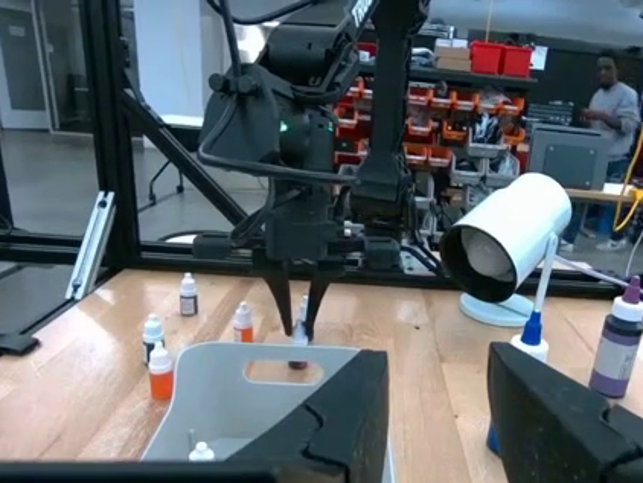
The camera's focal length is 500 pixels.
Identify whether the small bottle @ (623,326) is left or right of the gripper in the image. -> For the small bottle @ (623,326), it's right.
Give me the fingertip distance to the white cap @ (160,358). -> roughly 0.361 m
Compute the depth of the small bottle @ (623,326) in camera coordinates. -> Roughly 0.449 m.
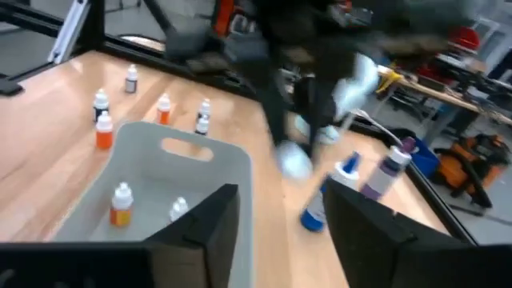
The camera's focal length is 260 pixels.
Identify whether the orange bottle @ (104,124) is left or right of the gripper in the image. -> For the orange bottle @ (104,124), it's left.
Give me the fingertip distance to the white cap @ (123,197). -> roughly 0.187 m
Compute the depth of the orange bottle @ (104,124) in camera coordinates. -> Roughly 0.316 m.
